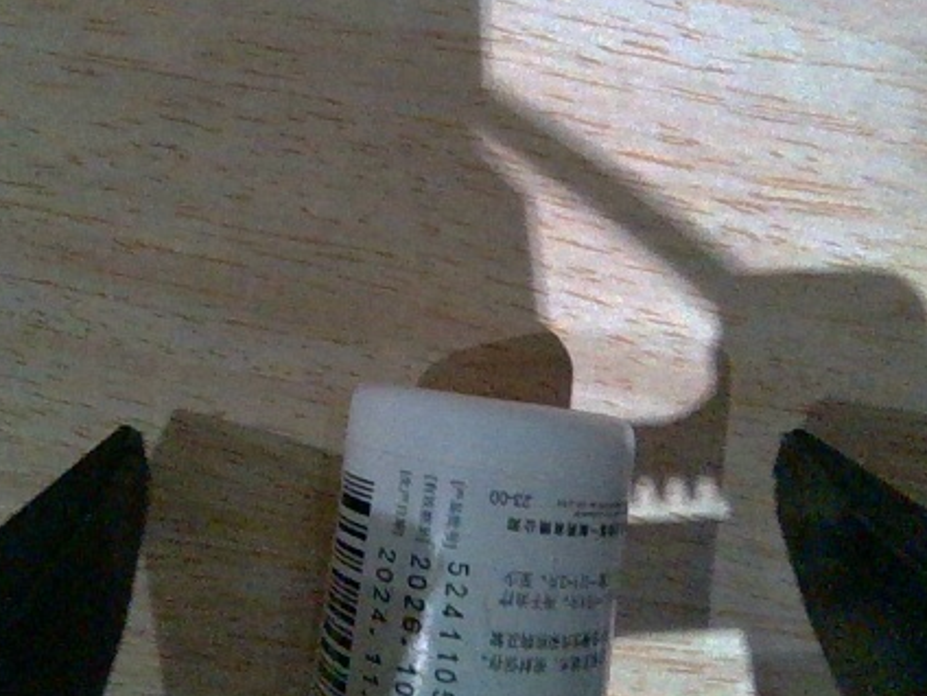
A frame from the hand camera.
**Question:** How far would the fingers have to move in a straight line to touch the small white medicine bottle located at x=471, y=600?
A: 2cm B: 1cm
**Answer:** A

